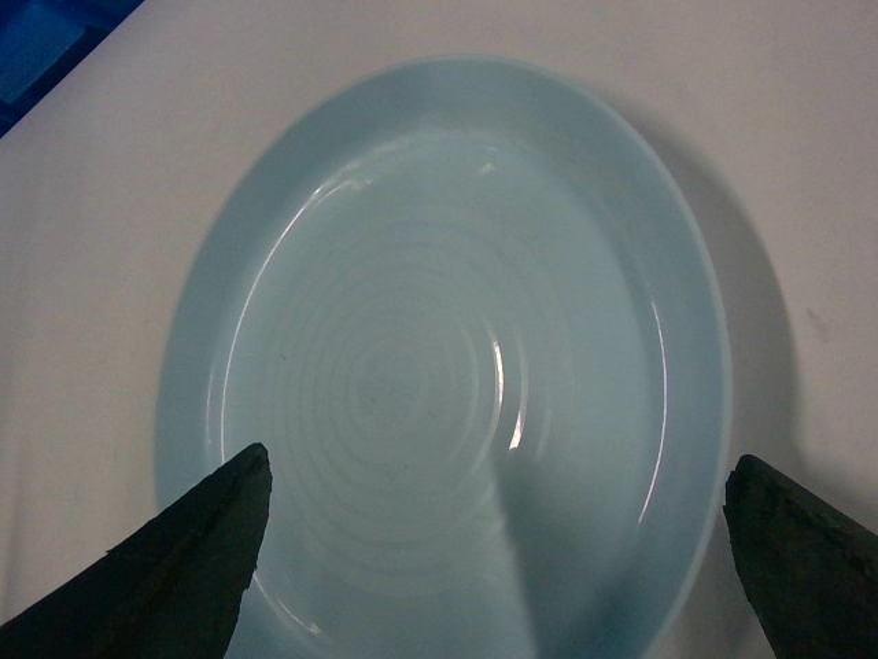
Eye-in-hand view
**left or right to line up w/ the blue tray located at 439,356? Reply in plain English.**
Left, as far as I can tell.

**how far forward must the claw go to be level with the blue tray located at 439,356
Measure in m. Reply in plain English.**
0.051 m.

